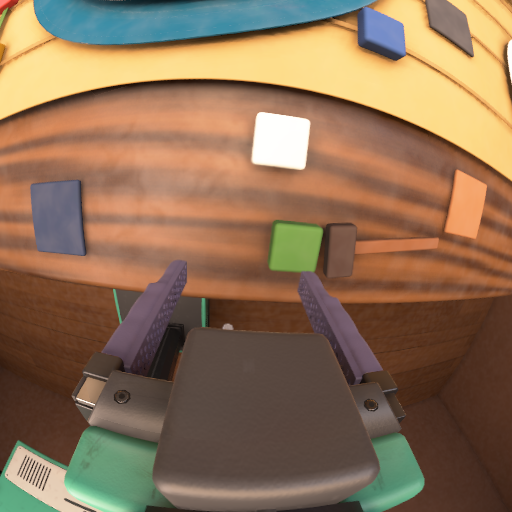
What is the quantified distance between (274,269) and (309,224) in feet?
0.207

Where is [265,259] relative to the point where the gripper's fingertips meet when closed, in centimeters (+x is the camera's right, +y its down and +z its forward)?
(2.0, -1.0, 11.4)

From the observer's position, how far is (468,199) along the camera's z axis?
261 millimetres

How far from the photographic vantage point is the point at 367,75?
0.189 metres

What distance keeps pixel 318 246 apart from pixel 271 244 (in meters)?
0.052

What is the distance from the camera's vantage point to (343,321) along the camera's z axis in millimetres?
110

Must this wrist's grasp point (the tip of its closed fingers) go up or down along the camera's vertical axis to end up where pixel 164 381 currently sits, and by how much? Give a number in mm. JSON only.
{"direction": "down", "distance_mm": 20}

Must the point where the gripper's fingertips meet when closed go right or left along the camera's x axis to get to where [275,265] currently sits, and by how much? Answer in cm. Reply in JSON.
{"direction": "right", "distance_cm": 3.0}

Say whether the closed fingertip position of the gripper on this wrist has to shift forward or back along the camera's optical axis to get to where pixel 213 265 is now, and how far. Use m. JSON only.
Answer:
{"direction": "forward", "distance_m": 0.112}

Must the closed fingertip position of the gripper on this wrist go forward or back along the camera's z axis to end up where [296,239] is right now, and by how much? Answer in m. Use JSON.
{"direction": "forward", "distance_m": 0.082}

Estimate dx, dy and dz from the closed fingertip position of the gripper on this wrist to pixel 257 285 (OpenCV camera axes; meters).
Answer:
(0.011, 0.022, 0.126)

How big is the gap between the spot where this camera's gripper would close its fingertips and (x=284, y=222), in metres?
0.104

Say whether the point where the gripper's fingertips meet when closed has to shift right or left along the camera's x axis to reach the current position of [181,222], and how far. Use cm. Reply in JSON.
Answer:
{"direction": "left", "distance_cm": 7.6}

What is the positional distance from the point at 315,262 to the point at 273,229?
0.200 ft

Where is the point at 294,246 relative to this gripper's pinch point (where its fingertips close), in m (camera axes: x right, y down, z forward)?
(0.050, -0.025, 0.085)

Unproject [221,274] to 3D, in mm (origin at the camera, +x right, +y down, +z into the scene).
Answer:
(-42, 22, 285)

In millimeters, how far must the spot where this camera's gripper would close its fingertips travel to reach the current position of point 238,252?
110

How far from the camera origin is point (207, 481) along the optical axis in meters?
0.019

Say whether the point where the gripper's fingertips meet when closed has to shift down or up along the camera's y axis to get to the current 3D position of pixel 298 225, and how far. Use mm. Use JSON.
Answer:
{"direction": "up", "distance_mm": 47}

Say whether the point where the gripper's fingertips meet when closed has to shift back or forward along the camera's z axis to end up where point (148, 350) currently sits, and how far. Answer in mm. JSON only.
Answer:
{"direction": "back", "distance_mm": 80}
